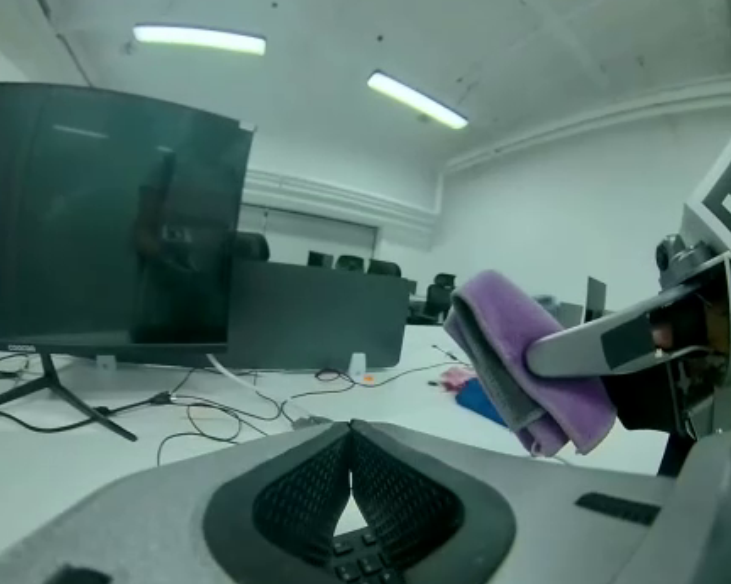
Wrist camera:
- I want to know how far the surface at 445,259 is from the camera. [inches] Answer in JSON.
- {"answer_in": 148.7}
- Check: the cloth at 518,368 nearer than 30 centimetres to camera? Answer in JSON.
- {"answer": true}
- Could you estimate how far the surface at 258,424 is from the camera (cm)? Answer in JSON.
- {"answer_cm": 34.7}
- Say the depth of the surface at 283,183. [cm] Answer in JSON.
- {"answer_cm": 298.6}
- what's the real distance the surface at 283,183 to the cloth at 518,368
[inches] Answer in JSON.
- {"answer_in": 132.4}
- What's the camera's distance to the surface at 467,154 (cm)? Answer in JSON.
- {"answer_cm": 330.4}
